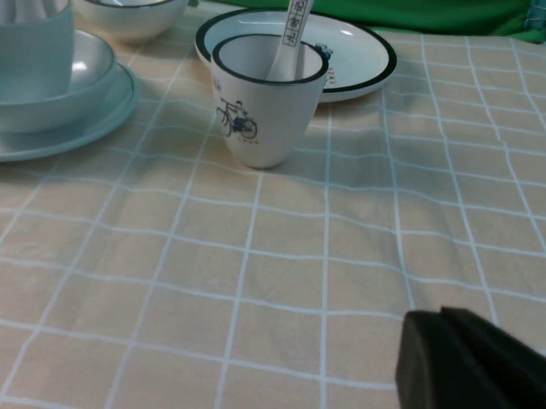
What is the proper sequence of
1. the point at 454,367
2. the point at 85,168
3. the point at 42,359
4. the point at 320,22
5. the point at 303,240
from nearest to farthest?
the point at 454,367, the point at 42,359, the point at 303,240, the point at 85,168, the point at 320,22

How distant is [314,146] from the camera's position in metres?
0.412

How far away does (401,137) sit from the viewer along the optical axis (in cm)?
43.6

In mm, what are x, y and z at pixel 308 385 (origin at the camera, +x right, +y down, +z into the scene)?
(17, 89, 253)

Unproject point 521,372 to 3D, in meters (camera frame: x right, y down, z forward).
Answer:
(0.039, 0.027, 0.083)

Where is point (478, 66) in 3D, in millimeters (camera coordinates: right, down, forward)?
(214, -144, 555)

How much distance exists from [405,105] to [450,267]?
0.660ft

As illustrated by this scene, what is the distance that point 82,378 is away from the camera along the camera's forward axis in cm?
24.1

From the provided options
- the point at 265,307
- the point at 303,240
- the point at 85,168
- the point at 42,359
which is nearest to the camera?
the point at 42,359

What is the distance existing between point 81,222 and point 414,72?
0.368m

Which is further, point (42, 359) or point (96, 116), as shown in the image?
point (96, 116)

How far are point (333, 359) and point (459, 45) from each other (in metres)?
0.452

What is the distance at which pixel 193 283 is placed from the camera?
292 millimetres

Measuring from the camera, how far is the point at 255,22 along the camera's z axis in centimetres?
55.5

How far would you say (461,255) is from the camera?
1.104 feet

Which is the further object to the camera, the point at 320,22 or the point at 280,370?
the point at 320,22

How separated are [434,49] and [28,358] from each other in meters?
0.509

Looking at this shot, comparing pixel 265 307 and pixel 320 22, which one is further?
pixel 320 22

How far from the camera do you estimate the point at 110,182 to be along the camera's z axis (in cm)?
35.0

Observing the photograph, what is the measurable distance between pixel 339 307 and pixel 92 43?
0.909 feet

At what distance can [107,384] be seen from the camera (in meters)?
0.240

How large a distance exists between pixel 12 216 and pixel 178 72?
22.0 centimetres

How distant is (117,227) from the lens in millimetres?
318
